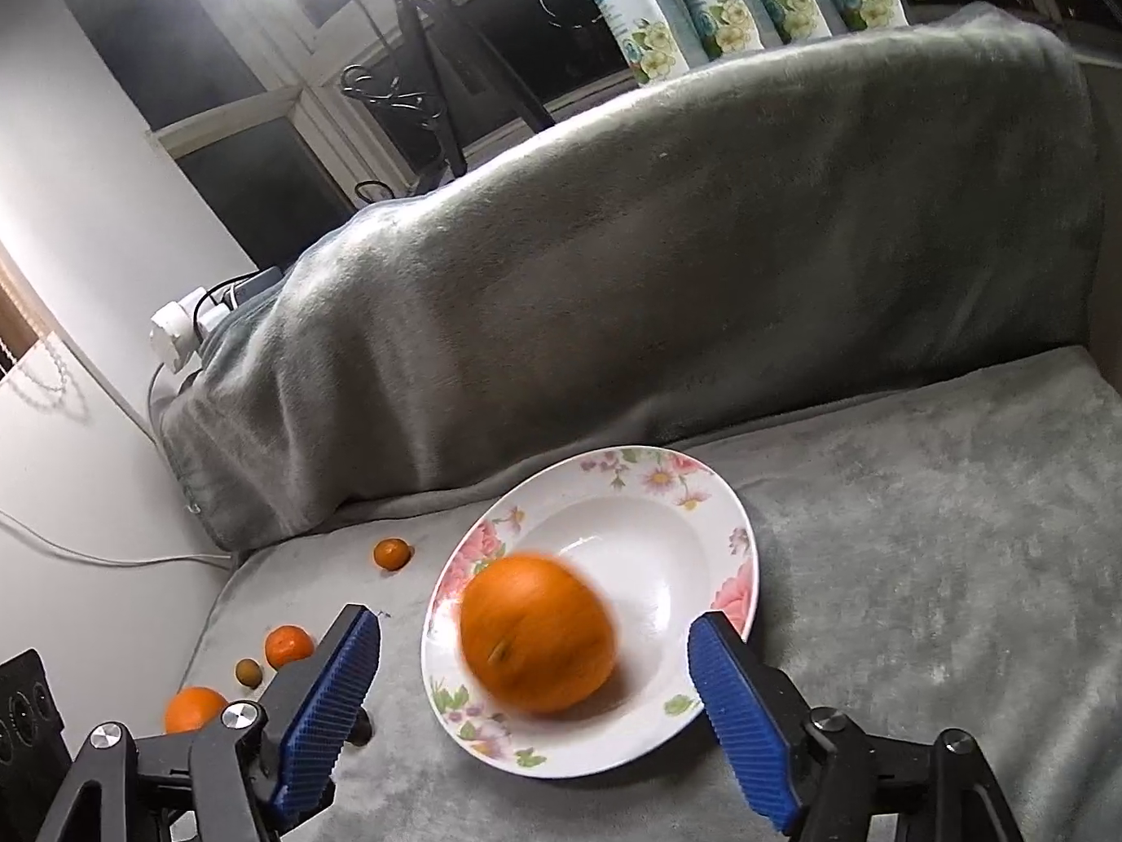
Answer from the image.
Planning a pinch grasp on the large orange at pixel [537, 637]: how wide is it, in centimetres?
6.1 centimetres
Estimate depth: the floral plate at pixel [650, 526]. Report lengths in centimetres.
25.7 centimetres
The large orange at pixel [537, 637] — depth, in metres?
0.191 metres
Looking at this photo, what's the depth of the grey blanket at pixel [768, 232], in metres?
0.200 metres
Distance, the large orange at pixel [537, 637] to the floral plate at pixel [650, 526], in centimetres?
9.7 centimetres
